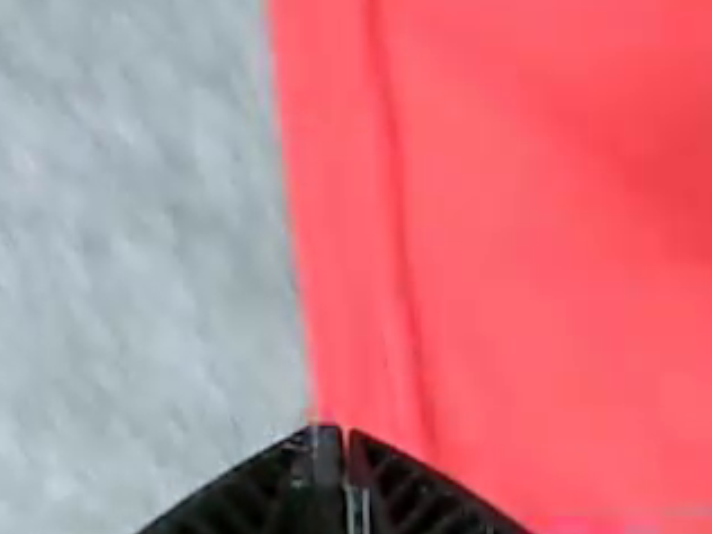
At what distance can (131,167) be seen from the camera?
213mm

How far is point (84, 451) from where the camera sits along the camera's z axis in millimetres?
227

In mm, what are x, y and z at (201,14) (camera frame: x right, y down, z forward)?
(-31, -50, 206)

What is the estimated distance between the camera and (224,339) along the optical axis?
218 mm

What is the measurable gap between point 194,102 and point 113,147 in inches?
0.78

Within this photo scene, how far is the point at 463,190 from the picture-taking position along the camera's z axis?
20.8 cm

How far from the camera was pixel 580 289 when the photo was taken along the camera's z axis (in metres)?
0.21

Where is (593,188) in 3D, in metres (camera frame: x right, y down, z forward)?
(0.048, -0.016, 0.204)

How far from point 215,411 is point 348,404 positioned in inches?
1.14

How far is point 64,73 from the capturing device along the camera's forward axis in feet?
0.69

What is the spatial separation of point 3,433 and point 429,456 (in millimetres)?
94

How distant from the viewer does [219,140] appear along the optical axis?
210 mm

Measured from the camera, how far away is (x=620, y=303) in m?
0.21

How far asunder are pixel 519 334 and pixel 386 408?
3.2 cm

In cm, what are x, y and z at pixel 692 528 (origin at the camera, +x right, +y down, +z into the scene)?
(7.1, 5.5, 21.4)

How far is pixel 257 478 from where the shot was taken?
0.12m

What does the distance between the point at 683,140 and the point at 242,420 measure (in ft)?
0.35

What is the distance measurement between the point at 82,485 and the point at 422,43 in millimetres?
121
